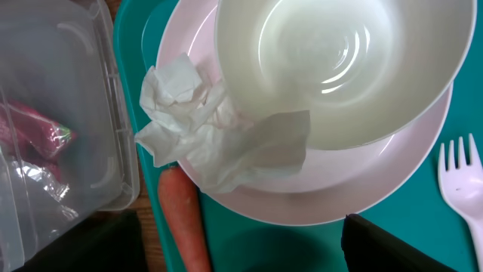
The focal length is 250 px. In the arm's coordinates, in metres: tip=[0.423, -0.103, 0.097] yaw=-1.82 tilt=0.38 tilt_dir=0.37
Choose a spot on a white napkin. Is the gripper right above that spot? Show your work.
White napkin: pixel (240, 152)
Where the gripper would land: (257, 188)
Offset right in the image ≈ -0.009 m
Offset up in the image ≈ 0.019 m
Image right, in the arm's axes = (cos(yaw), sin(yaw)) = (cos(-1.82), sin(-1.82)) = (-0.247, -0.969)
Image up, in the arm's axes = (-sin(yaw), cos(yaw)) = (0.969, -0.247)
Move = offset right × image right + offset up × image up = -0.009 × (-0.247, -0.969) + 0.019 × (0.969, -0.247) = (0.021, 0.004) m
Target = tip + move = (0.423, -0.103) + (0.021, 0.004) = (0.444, -0.099) m
Length of the move = √(0.021² + 0.004²) = 0.021 m
Lined up (within 0.02 m)? 0.021 ≥ 0.02, so no
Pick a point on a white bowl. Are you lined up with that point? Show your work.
White bowl: pixel (356, 60)
Where the gripper would land: (257, 188)
Offset right in the image ≈ 0.056 m
Offset up in the image ≈ 0.073 m
Image right, in the arm's axes = (cos(yaw), sin(yaw)) = (cos(-1.82), sin(-1.82)) = (-0.247, -0.969)
Image up, in the arm's axes = (-sin(yaw), cos(yaw)) = (0.969, -0.247)
Move = offset right × image right + offset up × image up = 0.056 × (-0.247, -0.969) + 0.073 × (0.969, -0.247) = (0.057, -0.072) m
Target = tip + move = (0.423, -0.103) + (0.057, -0.072) = (0.480, -0.175) m
Length of the move = √(0.057² + (-0.072)²) = 0.092 m
Lined up (within 0.02 m)? 0.092 ≥ 0.02, so no
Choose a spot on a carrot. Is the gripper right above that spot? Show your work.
Carrot: pixel (176, 189)
Where the gripper would land: (257, 188)
Offset right in the image ≈ -0.069 m
Offset up in the image ≈ -0.021 m
Image right, in the arm's axes = (cos(yaw), sin(yaw)) = (cos(-1.82), sin(-1.82)) = (-0.247, -0.969)
Image up, in the arm's axes = (-sin(yaw), cos(yaw)) = (0.969, -0.247)
Move = offset right × image right + offset up × image up = -0.069 × (-0.247, -0.969) + (-0.021) × (0.969, -0.247) = (-0.003, 0.072) m
Target = tip + move = (0.423, -0.103) + (-0.003, 0.072) = (0.420, -0.031) m
Length of the move = √((-0.003)² + 0.072²) = 0.072 m
Lined up (within 0.02 m)? 0.072 ≥ 0.02, so no
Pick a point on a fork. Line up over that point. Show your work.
Fork: pixel (460, 178)
Where the gripper would land: (257, 188)
Offset right in the image ≈ 0.123 m
Offset up in the image ≈ -0.001 m
Image right, in the arm's axes = (cos(yaw), sin(yaw)) = (cos(-1.82), sin(-1.82)) = (-0.247, -0.969)
Image up, in the arm's axes = (-sin(yaw), cos(yaw)) = (0.969, -0.247)
Move = offset right × image right + offset up × image up = 0.123 × (-0.247, -0.969) + (-0.001) × (0.969, -0.247) = (-0.031, -0.119) m
Target = tip + move = (0.423, -0.103) + (-0.031, -0.119) = (0.392, -0.222) m
Length of the move = √((-0.031)² + (-0.119)²) = 0.123 m
Lined up before moving (within 0.02 m)? 0.123 ≥ 0.02, so no
